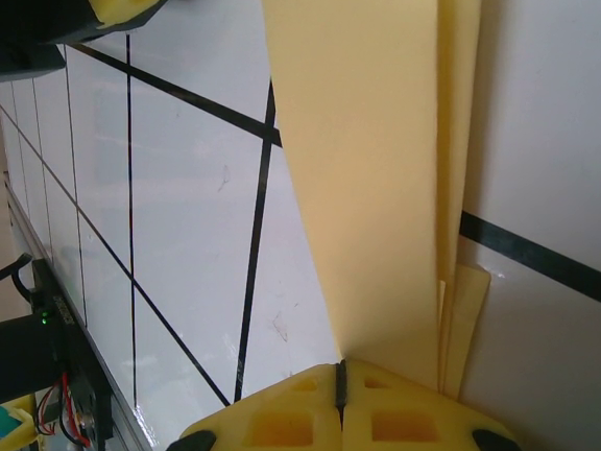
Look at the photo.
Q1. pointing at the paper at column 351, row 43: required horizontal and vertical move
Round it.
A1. Right 0 cm and up 7 cm

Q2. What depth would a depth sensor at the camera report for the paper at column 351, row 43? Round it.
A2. ~7 cm

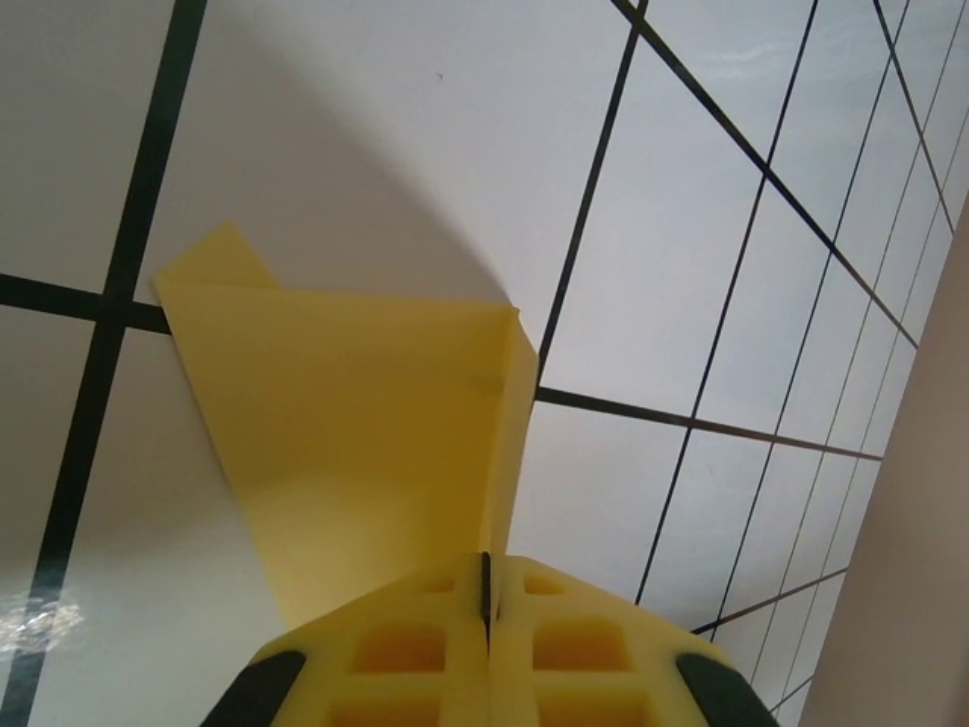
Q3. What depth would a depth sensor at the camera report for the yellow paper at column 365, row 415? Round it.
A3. ~12 cm

